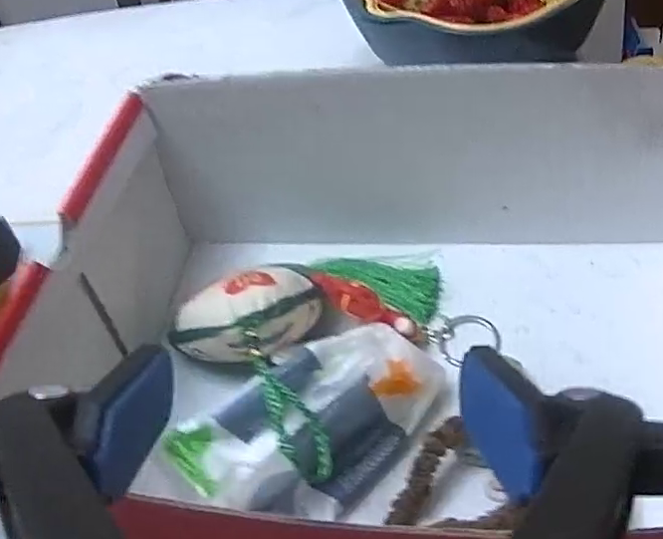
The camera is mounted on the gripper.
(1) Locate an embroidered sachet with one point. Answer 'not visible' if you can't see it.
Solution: (238, 315)
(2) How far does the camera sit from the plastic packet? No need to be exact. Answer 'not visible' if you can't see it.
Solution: ~0.28m.
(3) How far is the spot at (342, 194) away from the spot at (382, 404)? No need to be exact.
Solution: ~0.13m.
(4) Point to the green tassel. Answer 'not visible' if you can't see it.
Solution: (387, 280)
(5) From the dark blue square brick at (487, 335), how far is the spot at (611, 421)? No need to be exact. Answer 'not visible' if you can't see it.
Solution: not visible
